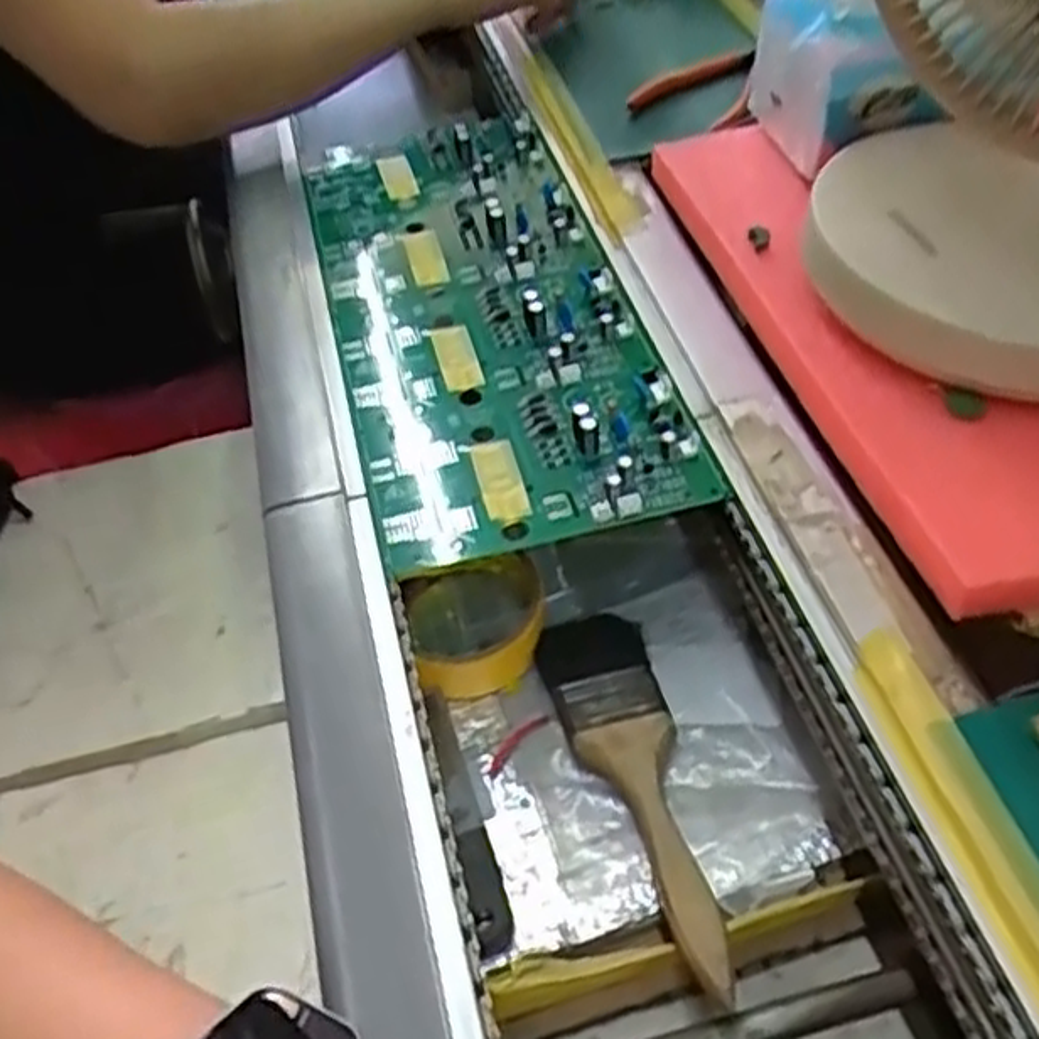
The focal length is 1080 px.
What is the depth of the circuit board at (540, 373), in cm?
61.6
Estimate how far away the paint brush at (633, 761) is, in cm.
47.5
